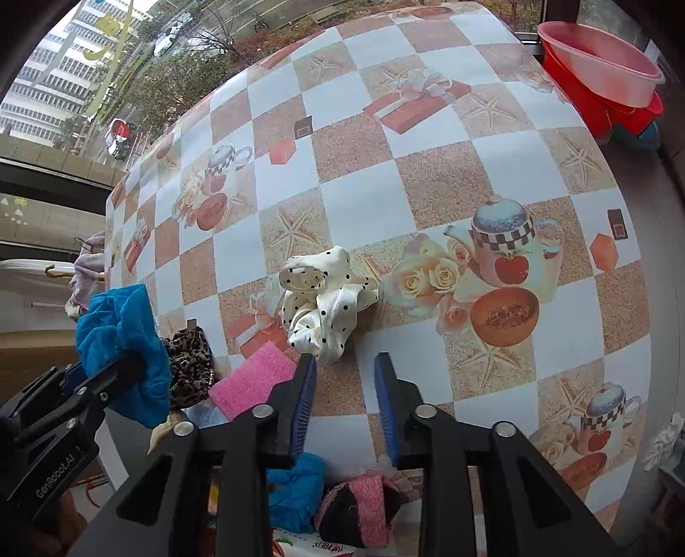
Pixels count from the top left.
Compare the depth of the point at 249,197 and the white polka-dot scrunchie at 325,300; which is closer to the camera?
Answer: white polka-dot scrunchie at 325,300
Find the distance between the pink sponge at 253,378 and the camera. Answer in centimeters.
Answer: 18
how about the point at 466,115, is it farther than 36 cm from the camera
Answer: No
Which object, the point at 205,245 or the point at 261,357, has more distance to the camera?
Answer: point at 205,245
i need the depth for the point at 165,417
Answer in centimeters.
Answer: 12
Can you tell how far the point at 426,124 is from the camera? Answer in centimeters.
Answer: 18
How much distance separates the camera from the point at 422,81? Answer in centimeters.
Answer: 18
